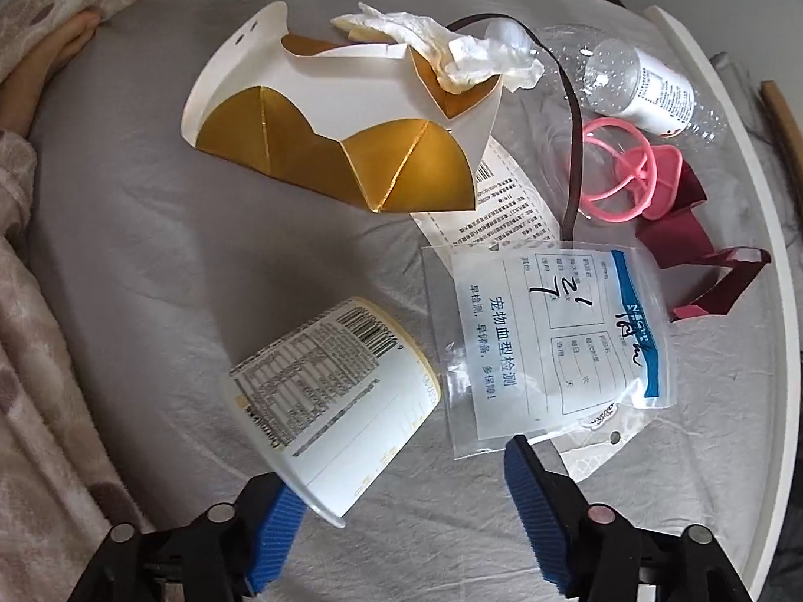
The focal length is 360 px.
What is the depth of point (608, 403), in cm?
16.7
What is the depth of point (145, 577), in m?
0.05
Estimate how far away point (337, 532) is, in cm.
15.3
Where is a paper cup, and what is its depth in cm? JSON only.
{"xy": [336, 397], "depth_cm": 10.0}
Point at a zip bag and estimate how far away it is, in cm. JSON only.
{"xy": [560, 344], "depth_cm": 17.1}
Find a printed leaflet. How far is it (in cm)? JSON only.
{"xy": [495, 196], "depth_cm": 16.9}
